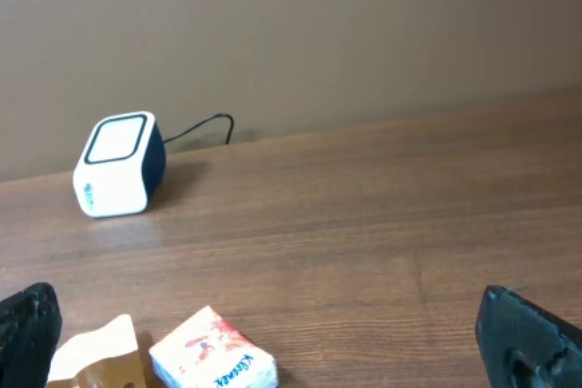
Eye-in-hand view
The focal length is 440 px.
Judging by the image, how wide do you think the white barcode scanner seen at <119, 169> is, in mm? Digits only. 110
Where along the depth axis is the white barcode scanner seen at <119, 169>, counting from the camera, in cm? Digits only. 50.3
